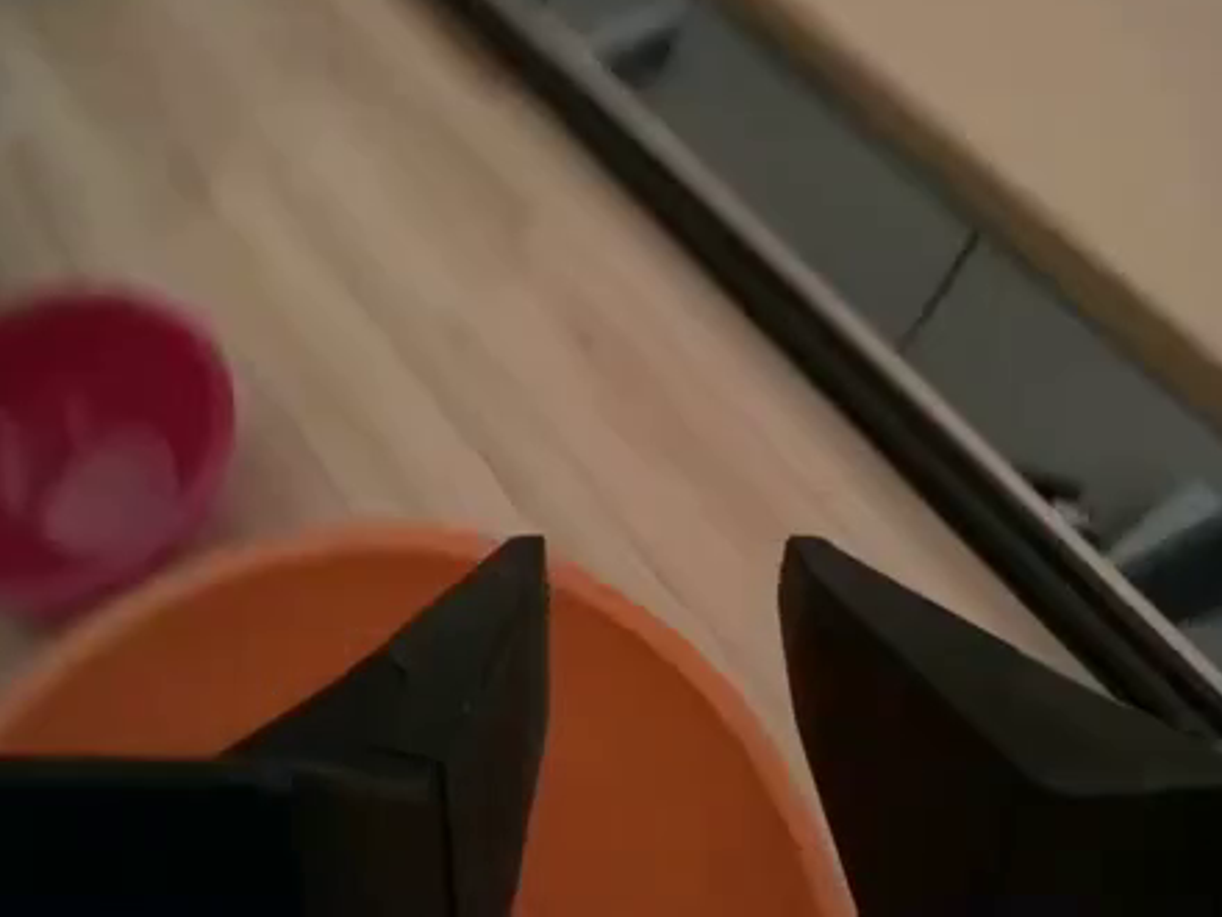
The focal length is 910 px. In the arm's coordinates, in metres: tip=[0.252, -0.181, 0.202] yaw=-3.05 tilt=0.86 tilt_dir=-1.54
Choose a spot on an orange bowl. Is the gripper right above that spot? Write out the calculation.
Orange bowl: at (673, 832)
Where the gripper would land: (556, 782)
Offset right in the image ≈ 0.033 m
Offset up in the image ≈ -0.017 m
Image right, in the arm's axes = (cos(yaw), sin(yaw)) = (cos(-3.05), sin(-3.05)) = (-0.996, -0.091)
Image up, in the arm's axes = (-sin(yaw), cos(yaw)) = (0.091, -0.996)
Move = offset right * image right + offset up * image up = 0.033 * (-0.996, -0.091) + (-0.017) * (0.091, -0.996) = (-0.034, 0.014) m
Target = tip + move = (0.252, -0.181) + (-0.034, 0.014) = (0.218, -0.167) m
Distance to move = sqrt((-0.034)^2 + 0.014^2) = 0.037 m
Lined up (within 0.02 m)? 0.037 >= 0.02, so no
